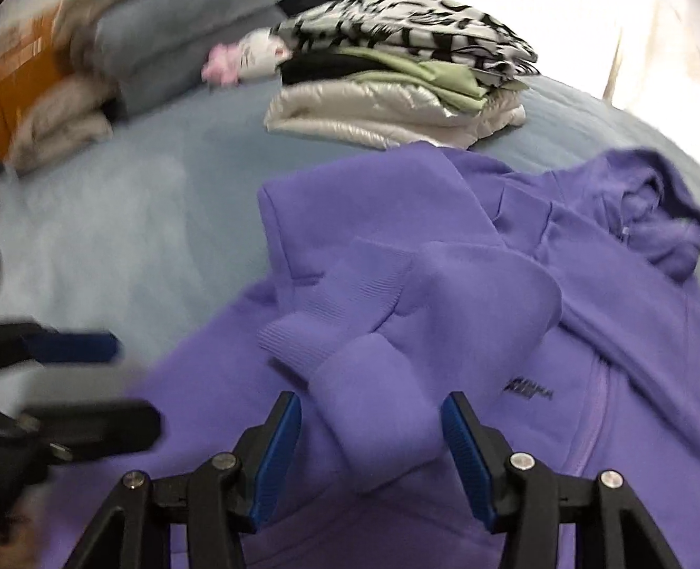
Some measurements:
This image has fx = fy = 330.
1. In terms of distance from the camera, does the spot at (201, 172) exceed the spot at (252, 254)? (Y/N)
Y
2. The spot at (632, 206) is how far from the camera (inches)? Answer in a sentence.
It's roughly 10.6 inches from the lens.
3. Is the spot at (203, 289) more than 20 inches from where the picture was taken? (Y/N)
N
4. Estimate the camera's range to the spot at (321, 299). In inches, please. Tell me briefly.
Somewhere near 6.8 inches.
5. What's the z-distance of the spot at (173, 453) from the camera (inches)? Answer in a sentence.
The spot at (173, 453) sits about 5.2 inches away.
